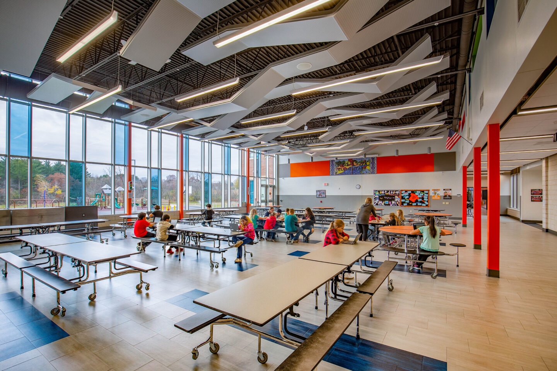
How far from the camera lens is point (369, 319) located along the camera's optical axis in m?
3.35

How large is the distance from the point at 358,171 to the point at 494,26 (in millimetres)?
15166

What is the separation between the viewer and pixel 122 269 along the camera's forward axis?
5207 mm

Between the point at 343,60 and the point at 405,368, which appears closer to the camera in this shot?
the point at 405,368

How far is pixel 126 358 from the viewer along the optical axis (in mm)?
2531

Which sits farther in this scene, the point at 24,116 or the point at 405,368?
the point at 24,116

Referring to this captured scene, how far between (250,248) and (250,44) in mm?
5566

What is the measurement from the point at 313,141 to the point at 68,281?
56.0ft

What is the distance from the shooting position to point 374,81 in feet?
21.9

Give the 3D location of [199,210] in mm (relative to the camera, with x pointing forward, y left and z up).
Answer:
(14922, 4719, -1458)

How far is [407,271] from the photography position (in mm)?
5551

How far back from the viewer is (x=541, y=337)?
9.75 feet

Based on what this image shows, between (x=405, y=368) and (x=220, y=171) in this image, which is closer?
(x=405, y=368)

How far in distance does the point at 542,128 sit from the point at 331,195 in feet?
47.9

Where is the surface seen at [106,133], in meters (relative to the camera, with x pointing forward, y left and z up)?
(11.25, 7.69, 2.31)

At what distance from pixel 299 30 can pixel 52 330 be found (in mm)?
5802

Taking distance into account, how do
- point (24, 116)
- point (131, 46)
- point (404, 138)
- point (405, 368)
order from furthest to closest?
point (404, 138), point (24, 116), point (131, 46), point (405, 368)

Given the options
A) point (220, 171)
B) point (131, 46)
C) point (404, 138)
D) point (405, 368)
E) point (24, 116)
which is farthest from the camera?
point (220, 171)

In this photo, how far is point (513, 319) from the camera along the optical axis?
3.41 meters

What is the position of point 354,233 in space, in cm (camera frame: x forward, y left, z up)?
(1031, -312, -198)

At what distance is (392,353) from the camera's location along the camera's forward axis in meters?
2.64

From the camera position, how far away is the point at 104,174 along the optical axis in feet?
36.9

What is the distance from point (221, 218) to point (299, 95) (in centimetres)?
678
